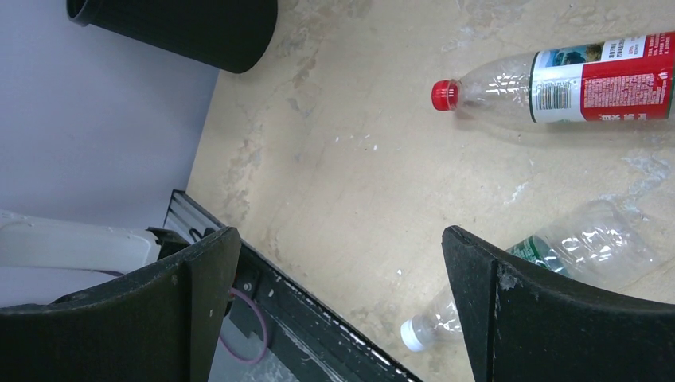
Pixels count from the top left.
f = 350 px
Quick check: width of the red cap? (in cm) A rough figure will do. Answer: 3 centimetres
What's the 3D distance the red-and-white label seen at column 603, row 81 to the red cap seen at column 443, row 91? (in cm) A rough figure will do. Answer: 14 centimetres
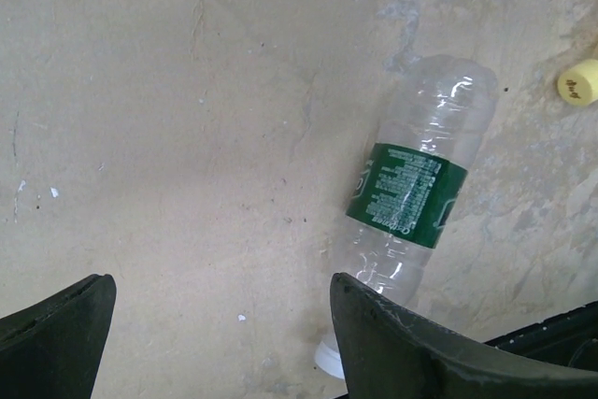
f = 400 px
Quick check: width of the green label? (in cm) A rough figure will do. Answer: 6 centimetres
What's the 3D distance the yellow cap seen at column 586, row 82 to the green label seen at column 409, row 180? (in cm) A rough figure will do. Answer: 16 centimetres
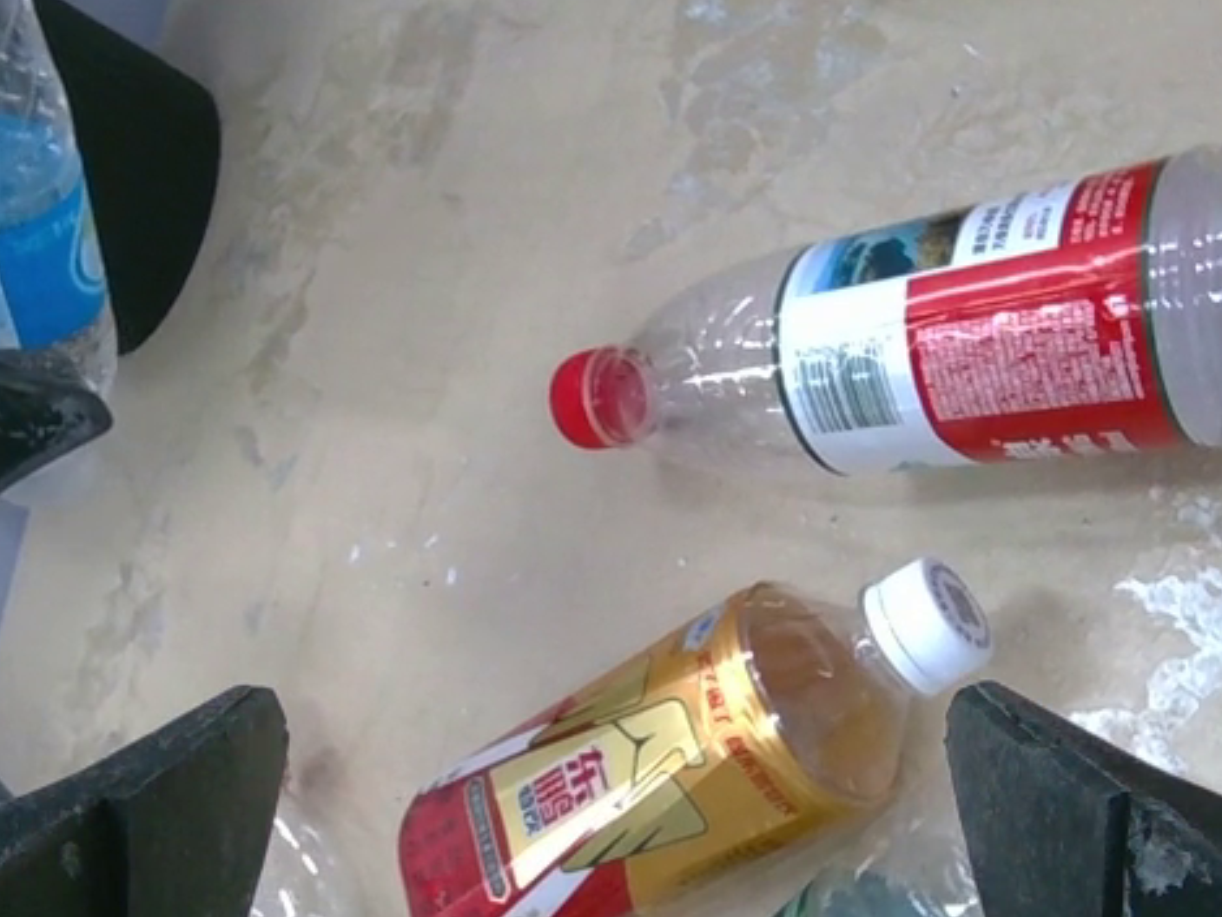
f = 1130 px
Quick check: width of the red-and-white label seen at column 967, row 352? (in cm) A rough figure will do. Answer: 6 centimetres
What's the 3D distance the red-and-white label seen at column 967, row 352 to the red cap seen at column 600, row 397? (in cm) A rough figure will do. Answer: 13 centimetres
